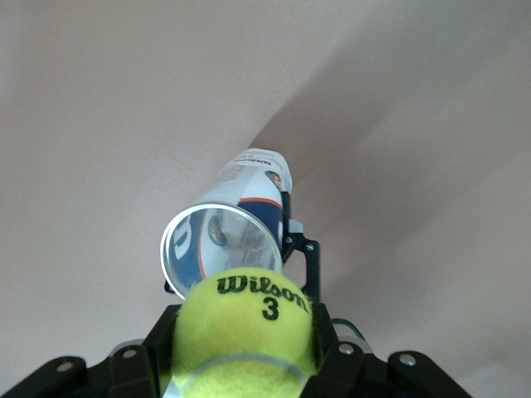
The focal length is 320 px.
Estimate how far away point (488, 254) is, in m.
0.39
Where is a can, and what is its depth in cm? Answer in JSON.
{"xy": [209, 236], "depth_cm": 25.4}
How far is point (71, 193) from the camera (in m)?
0.46
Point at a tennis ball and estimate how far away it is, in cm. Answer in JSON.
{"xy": [242, 337], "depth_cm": 12.1}
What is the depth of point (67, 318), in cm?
58.9
